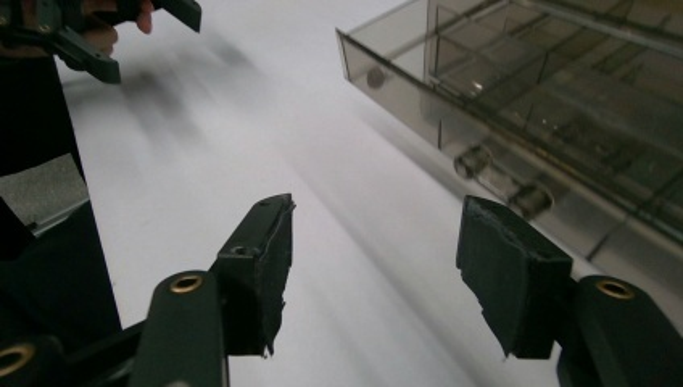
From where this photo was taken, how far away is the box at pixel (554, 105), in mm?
roughly 171 mm
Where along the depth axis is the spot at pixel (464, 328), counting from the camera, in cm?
roughly 17.7 cm
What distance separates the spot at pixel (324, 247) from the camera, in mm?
roughly 218 mm
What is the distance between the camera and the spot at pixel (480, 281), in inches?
roughly 3.5 in
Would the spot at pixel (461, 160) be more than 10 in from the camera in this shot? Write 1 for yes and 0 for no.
0
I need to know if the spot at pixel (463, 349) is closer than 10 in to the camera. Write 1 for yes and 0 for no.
1
